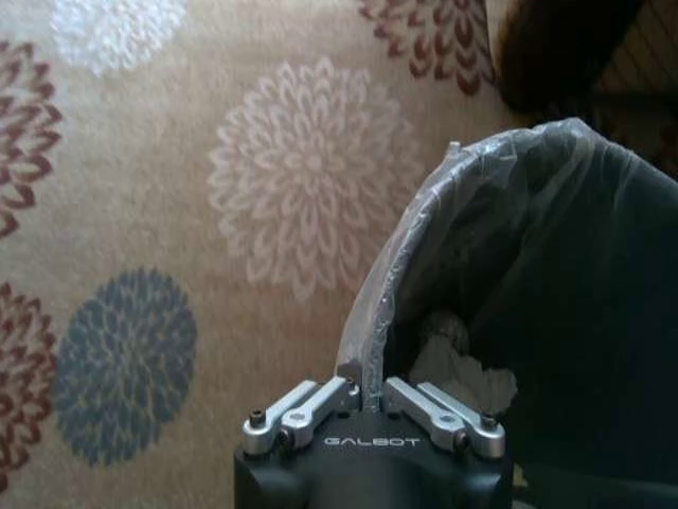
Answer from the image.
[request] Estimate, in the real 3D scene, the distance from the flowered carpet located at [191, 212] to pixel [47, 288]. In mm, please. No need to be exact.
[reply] Roughly 262 millimeters in a straight line.
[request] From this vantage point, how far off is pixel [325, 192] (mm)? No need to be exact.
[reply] 646 millimeters from the camera.
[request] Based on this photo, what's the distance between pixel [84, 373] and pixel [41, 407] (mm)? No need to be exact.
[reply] Roughly 67 millimeters.
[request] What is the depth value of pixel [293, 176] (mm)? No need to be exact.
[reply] Around 652 millimeters.
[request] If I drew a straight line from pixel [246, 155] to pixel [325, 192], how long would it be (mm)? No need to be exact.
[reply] Around 165 millimeters, point to point.
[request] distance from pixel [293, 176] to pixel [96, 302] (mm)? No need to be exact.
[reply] Around 388 millimeters.
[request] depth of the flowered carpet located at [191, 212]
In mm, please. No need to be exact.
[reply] Estimated at 645 millimeters.
